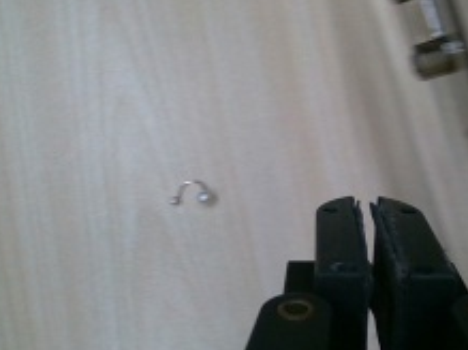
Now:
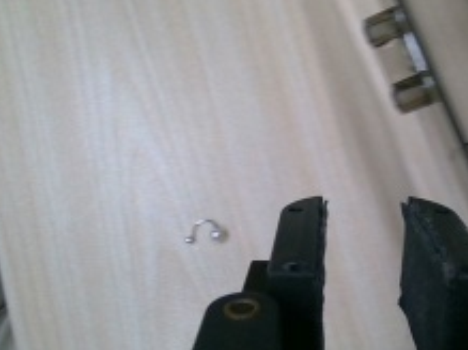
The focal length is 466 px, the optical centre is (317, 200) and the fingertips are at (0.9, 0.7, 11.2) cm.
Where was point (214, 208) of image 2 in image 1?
[204, 169]
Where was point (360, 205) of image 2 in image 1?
[362, 179]
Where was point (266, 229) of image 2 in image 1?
[260, 196]
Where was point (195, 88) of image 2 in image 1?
[191, 35]
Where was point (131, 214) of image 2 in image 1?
[112, 168]
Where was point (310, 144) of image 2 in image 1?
[314, 107]
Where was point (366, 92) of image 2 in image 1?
[378, 56]
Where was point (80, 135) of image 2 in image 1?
[59, 76]
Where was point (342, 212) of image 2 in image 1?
[344, 184]
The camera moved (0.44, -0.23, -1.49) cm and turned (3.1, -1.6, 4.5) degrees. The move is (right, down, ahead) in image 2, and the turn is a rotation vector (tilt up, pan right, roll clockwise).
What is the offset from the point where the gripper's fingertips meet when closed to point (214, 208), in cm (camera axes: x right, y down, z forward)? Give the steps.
Match in image 1: (204, 169)
Lens distortion: small
With the camera's turn undone = (204, 169) rotated by (-3.1, 1.6, -4.5) degrees = (217, 203)
Shift in y = 203 − 208 = -5 px, too small to triangulate
Estimated depth ≈ 19.2 cm
Right of the camera = (x − centre x) × depth ÷ focal length = (214 − 317) × 19.2 ÷ 466 = -4.2 cm
Down from the camera = (y − centre y) × depth ÷ focal length = (208 − 200) × 19.2 ÷ 466 = 0.3 cm
Offset = (right, down, depth) − fingertips = (-4.2, 0.3, 19.2) − (0.9, 0.7, 11.2) = (-5.1, -0.4, 8.0) cm
If I closed now, would that point be between the fingertips? no
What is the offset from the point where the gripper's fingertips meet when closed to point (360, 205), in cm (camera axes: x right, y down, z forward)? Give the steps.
Match in image 1: (362, 179)
Lens distortion: small, but the point shifts too little to triangulate reliably
Estimated depth ≈ 18.9 cm
Right of the camera = (x − centre x) × depth ÷ focal length = (360 − 317) × 18.9 ÷ 466 = 1.7 cm
Down from the camera = (y − centre y) × depth ÷ focal length = (205 − 200) × 18.9 ÷ 466 = 0.2 cm
Offset = (right, down, depth) − fingertips = (1.7, 0.2, 18.9) − (0.9, 0.7, 11.2) = (0.8, -0.5, 7.7) cm
If I closed now, would that point be between the fingertips? no
